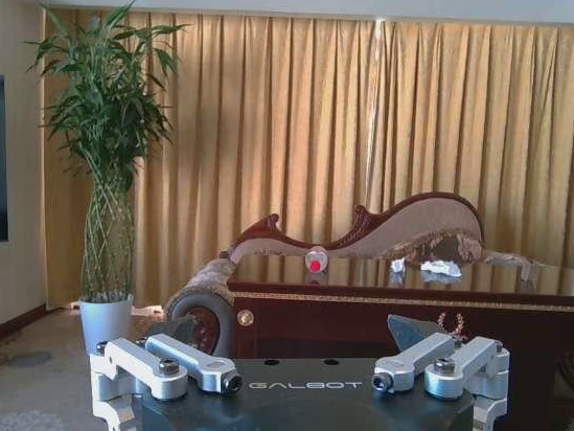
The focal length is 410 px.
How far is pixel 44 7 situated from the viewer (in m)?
2.784

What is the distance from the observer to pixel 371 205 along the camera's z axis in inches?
125.73

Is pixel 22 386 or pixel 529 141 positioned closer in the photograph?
pixel 22 386

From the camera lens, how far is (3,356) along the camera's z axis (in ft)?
7.775

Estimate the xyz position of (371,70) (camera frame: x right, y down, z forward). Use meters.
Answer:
(0.639, -1.095, 3.169)

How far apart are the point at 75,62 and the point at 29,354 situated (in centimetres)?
176.9

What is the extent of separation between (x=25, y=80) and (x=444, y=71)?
311.4 centimetres

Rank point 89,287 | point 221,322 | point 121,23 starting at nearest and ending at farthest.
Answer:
point 221,322
point 89,287
point 121,23

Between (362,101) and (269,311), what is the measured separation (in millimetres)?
2456

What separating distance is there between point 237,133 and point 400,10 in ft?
4.756

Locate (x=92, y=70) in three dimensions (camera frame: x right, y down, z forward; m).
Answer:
(-1.117, -0.833, 2.339)

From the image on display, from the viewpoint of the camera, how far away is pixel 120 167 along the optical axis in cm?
249.4

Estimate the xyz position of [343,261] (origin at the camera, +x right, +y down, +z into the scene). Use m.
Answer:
(0.185, 0.150, 1.363)

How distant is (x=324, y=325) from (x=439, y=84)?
2731 mm

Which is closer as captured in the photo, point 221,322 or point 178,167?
point 221,322

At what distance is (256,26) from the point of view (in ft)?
10.277

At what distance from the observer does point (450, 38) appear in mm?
3206

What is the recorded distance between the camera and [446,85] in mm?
3231

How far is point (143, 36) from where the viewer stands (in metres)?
2.493

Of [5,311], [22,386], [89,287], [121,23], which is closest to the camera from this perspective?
[22,386]

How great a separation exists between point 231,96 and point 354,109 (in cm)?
94.2

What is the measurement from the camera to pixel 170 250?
10.413ft
